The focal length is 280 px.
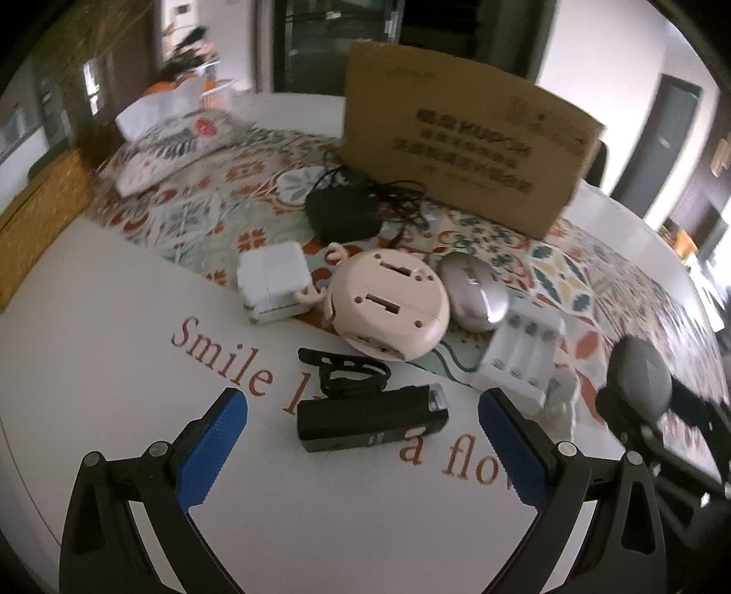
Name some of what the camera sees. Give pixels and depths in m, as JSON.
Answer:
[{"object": "black bike light", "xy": [370, 423], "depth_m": 0.119}, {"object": "black clip", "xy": [343, 373], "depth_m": 0.145}, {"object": "silver mouse", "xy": [475, 293], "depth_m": 0.165}, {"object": "white adapter", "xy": [272, 283], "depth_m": 0.153}, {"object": "small white figurine", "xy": [560, 407], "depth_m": 0.130}, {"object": "white battery charger", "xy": [521, 354], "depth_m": 0.160}]

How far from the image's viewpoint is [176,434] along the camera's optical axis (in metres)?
0.124

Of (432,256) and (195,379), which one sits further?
(432,256)

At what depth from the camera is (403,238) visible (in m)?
0.230

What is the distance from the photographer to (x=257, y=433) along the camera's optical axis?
13.3 cm

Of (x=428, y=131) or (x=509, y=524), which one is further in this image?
(x=428, y=131)

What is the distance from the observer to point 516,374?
15.0 centimetres

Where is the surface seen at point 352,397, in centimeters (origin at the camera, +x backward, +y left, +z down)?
(-12.7, 0.4, 4.1)

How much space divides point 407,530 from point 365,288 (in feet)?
0.431

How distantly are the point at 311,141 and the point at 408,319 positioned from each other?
1.081 feet

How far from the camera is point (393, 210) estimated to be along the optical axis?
0.792 ft

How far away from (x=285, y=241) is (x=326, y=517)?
0.196m

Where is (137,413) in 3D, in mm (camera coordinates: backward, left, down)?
(-126, 142, 65)

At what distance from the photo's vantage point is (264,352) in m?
0.161

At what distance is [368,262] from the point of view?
0.517 ft

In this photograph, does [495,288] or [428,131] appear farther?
[428,131]

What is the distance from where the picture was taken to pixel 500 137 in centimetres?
17.8
